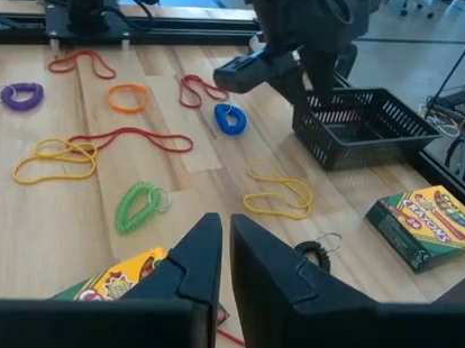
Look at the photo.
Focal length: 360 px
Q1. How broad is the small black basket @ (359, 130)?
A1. 0.158 m

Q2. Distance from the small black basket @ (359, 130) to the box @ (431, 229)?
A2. 0.199 m

